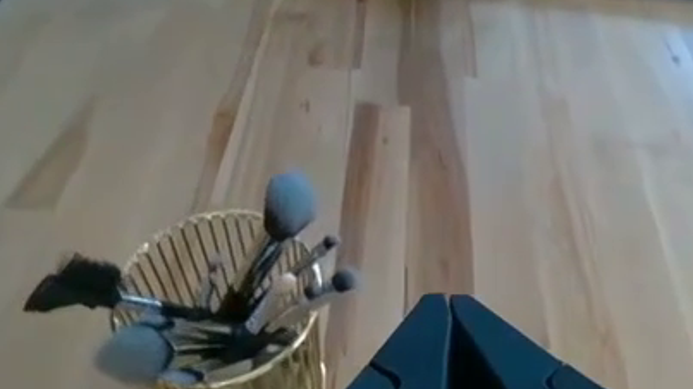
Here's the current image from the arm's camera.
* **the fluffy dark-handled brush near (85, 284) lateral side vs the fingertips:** Left.
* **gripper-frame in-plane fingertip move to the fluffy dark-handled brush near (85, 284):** 11.9 cm to the left / 3.0 cm down.
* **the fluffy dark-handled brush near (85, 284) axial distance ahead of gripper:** 7.1 cm.
